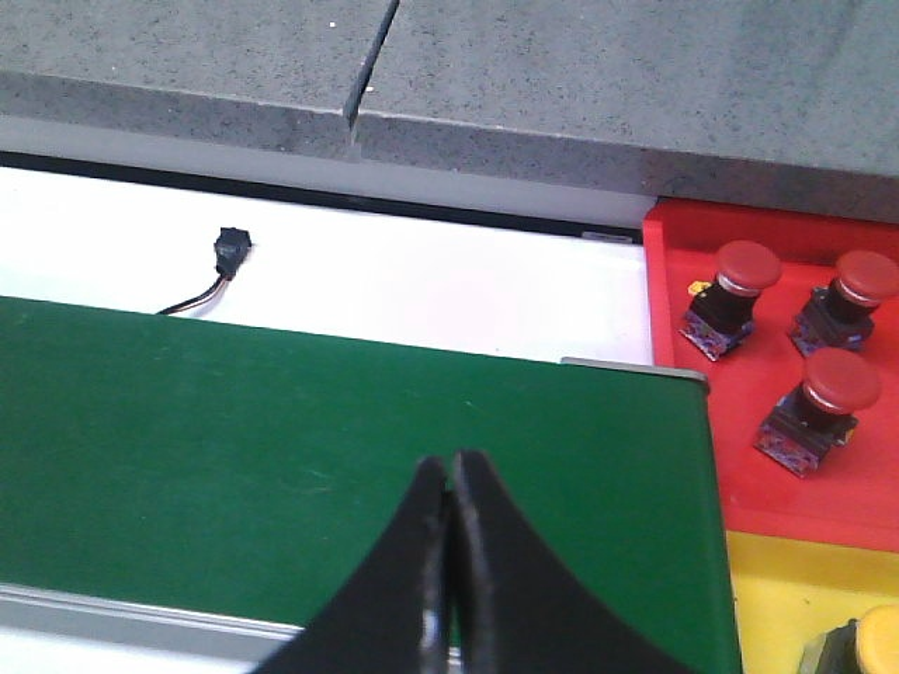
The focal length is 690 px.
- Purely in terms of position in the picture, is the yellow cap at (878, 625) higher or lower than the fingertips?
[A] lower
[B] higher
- A
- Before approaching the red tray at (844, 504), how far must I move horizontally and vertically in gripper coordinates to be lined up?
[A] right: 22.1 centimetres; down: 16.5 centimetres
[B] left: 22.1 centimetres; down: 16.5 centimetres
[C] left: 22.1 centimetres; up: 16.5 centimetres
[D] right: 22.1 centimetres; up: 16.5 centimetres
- A
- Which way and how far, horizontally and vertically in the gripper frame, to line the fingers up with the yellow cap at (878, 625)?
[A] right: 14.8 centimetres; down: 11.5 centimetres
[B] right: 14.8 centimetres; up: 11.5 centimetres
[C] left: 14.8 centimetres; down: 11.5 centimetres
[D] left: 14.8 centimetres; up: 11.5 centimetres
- A
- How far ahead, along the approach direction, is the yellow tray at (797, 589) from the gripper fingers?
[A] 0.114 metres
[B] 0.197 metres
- B
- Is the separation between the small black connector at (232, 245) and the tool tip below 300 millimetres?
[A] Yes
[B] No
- B
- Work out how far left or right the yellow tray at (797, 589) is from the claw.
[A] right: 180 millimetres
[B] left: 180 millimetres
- A
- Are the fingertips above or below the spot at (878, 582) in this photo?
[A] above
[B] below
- A
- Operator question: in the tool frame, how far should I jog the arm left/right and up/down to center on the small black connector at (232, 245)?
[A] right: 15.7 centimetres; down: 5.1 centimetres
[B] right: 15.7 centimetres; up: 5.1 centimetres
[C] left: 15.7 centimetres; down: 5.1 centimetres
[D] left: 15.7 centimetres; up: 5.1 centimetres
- C
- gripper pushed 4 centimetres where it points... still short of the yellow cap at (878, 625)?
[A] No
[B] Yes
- B
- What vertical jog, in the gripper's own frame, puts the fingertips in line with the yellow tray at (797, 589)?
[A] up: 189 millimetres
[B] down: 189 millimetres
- B
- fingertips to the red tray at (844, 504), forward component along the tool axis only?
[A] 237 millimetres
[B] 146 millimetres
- A
